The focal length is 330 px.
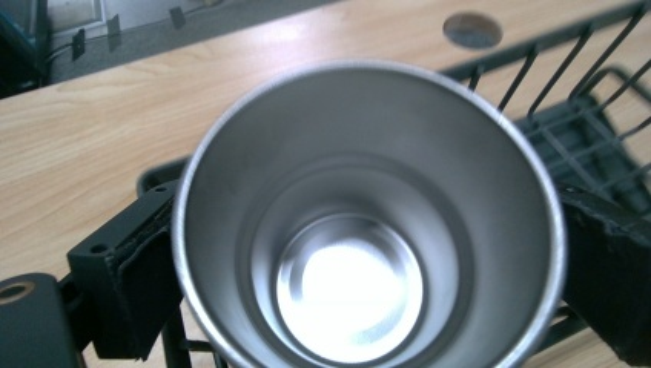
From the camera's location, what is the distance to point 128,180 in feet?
0.741

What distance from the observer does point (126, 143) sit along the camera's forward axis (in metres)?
0.241

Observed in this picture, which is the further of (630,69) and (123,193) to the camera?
(630,69)

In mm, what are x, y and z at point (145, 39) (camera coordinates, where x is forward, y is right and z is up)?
(1290, -700, 566)

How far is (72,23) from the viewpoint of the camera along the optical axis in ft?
4.420

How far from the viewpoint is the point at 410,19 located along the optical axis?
29.3 centimetres

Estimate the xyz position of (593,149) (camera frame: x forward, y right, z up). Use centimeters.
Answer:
(16.9, 13.9, 1.7)

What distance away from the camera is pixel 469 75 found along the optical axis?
12.9 cm

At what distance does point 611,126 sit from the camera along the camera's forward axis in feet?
0.586

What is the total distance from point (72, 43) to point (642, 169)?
169.0cm

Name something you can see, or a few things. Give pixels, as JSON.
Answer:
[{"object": "steel cup", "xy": [369, 223]}]

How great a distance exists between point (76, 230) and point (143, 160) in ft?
0.198

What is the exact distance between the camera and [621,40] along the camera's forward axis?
150 mm

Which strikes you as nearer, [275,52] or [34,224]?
[34,224]

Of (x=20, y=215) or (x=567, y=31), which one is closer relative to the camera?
(x=567, y=31)

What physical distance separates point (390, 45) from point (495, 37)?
89mm

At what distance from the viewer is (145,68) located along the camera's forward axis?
0.278 m

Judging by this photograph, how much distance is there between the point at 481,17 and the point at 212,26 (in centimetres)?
125.5
